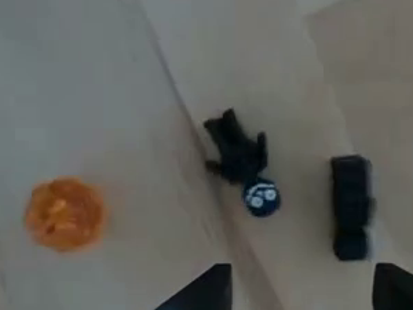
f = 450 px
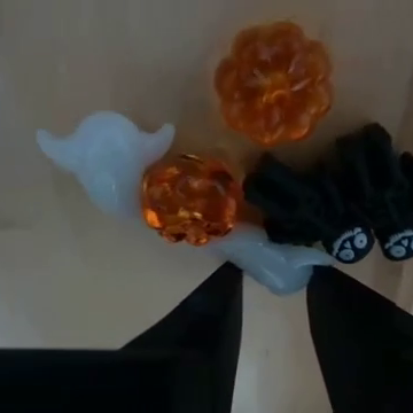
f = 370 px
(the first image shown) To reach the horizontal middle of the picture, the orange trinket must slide right.
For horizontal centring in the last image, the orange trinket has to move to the left.
